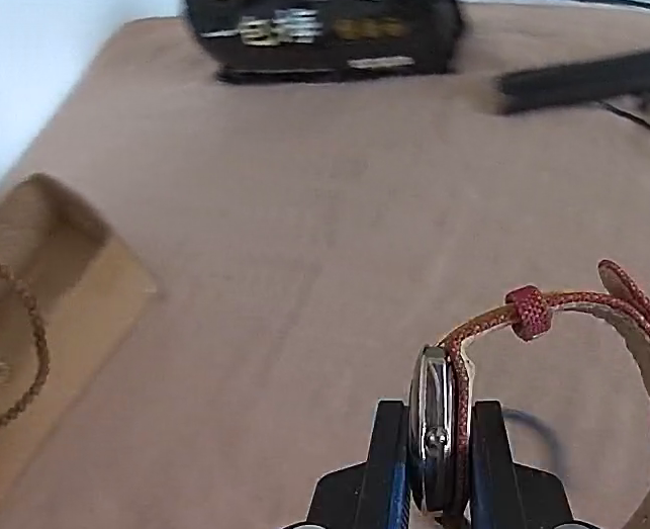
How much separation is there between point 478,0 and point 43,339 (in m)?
0.45

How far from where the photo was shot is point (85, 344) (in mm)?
397

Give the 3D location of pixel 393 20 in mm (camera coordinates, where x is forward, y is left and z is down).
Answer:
(450, -48, -186)

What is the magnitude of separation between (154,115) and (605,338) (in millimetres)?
467

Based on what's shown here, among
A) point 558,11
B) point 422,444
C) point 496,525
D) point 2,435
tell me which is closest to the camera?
point 496,525

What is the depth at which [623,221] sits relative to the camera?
33.7 centimetres

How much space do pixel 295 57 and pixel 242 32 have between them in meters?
0.05

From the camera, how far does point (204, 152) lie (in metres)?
0.52

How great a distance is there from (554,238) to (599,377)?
95 millimetres

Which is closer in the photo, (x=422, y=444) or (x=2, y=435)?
(x=422, y=444)

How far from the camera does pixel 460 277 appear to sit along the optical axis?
354mm

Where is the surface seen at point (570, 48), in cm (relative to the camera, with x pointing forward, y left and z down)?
(44.3, -18.9, -17.2)

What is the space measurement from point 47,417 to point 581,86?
0.43 m

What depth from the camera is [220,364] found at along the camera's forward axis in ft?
1.24

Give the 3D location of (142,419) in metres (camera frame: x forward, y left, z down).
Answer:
(0.376, 0.118, 0.096)

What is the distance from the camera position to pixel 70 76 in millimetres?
699

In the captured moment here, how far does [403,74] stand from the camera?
488 millimetres

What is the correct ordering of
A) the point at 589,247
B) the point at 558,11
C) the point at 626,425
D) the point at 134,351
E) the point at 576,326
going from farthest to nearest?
the point at 558,11 → the point at 134,351 → the point at 589,247 → the point at 576,326 → the point at 626,425

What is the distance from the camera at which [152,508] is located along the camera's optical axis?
0.33 metres

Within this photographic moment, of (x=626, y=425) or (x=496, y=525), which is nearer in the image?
(x=496, y=525)

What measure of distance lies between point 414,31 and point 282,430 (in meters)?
0.31

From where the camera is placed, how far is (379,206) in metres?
0.41

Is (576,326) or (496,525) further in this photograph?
(576,326)
